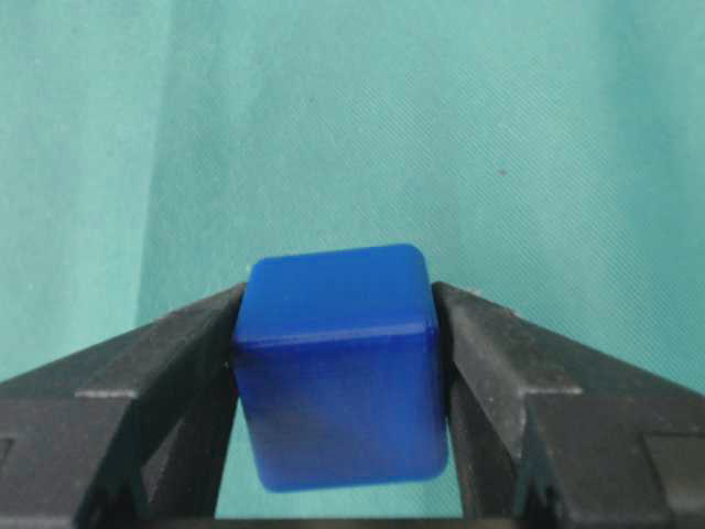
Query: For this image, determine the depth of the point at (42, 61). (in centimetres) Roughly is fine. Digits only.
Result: 25
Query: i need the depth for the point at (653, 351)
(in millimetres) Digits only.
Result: 219
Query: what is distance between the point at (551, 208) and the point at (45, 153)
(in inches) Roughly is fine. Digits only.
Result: 7
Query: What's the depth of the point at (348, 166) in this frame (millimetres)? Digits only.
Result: 237
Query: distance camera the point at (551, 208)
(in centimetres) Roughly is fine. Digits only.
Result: 23
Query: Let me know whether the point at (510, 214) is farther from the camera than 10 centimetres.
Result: Yep.
